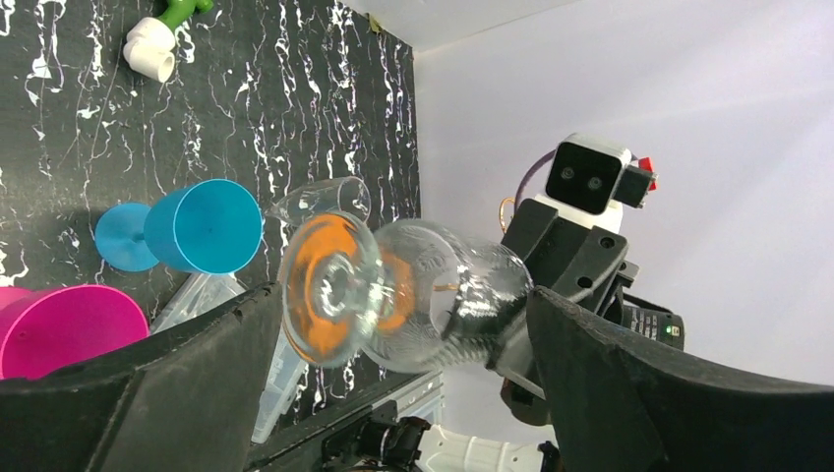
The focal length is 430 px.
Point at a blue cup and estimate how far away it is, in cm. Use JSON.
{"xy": [201, 235], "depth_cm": 42.9}
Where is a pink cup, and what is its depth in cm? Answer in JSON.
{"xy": [65, 324], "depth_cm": 33.2}
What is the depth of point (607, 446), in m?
0.089
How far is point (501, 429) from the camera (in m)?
0.926
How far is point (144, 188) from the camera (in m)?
0.467
